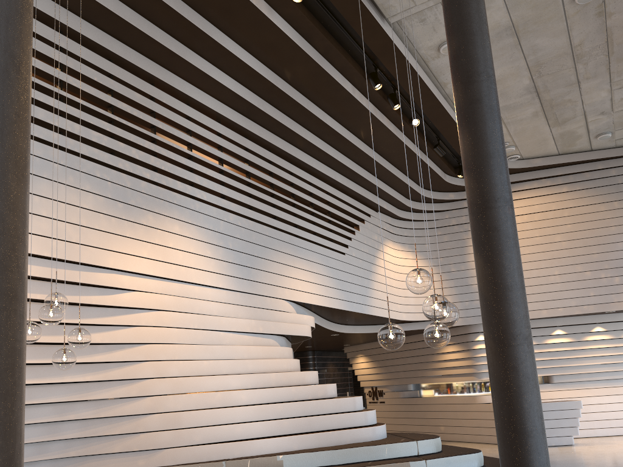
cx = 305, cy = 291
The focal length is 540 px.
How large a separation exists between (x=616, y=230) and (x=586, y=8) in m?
5.86

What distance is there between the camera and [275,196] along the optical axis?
325 inches

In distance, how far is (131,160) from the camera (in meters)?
5.83

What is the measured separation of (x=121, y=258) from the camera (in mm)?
5403

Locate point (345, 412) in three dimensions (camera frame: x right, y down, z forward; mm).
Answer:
(507, 1512, 6696)

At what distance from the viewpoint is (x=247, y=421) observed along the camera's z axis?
5967 mm

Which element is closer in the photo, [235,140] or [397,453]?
[397,453]

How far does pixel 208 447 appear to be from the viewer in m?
5.64

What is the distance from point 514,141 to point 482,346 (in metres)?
4.53

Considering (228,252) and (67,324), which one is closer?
(67,324)

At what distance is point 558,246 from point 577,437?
4402mm

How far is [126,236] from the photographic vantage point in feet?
18.1

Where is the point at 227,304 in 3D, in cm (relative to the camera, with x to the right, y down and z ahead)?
(-97, 16, 674)

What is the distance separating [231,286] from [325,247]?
2926mm

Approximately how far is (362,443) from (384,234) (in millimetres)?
6429

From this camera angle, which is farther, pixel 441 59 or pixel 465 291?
pixel 465 291

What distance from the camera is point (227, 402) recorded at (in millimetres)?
5968

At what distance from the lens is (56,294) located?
406 cm

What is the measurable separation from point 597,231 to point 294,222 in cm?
713

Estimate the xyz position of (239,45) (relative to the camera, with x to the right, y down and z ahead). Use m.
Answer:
(-0.80, -3.00, 6.55)

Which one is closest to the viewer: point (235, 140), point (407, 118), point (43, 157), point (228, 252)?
point (43, 157)

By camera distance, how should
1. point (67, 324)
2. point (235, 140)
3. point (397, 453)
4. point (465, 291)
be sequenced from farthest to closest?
point (465, 291) → point (235, 140) → point (397, 453) → point (67, 324)

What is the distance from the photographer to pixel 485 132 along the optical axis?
15.1 ft
